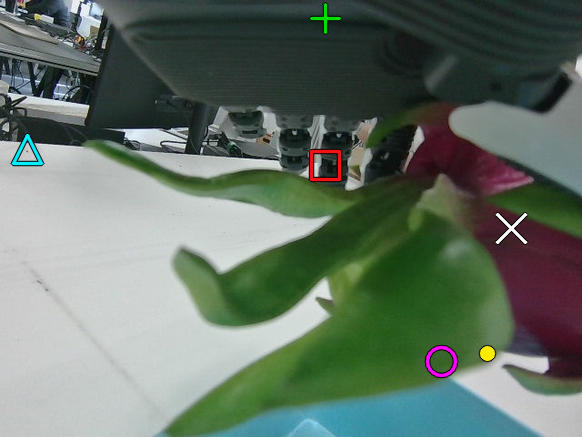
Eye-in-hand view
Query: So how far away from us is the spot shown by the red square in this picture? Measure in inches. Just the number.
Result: 6.8
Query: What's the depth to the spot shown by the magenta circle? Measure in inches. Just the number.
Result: 4.2
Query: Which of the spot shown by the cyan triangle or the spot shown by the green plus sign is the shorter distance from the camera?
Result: spot shown by the green plus sign
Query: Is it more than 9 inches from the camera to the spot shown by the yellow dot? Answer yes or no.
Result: No.
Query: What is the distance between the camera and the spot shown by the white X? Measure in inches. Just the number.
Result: 4.6
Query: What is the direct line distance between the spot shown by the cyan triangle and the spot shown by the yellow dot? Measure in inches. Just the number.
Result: 30.5
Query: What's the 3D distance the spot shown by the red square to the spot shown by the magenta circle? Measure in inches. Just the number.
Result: 3.6
